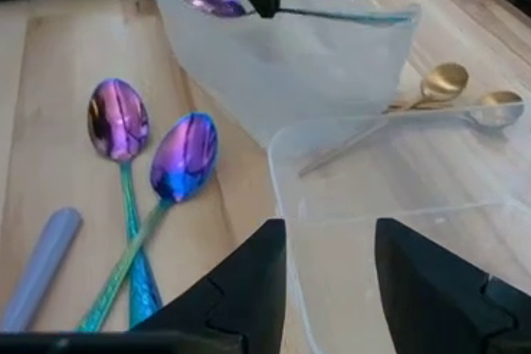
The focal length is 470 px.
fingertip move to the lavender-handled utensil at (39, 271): left: 15 cm, down: 10 cm and forward: 13 cm
